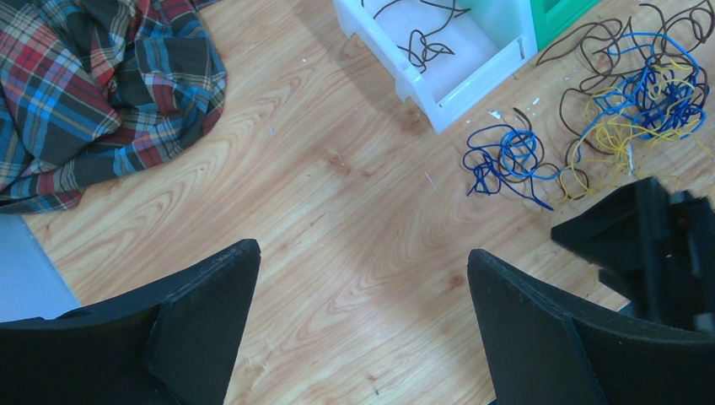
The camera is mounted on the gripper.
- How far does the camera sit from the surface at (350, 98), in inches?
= 15.0
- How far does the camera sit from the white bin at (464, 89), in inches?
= 12.9
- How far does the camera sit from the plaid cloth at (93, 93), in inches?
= 13.9
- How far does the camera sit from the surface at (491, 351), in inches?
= 4.7
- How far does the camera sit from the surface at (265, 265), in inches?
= 15.1
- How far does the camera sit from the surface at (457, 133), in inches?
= 14.6
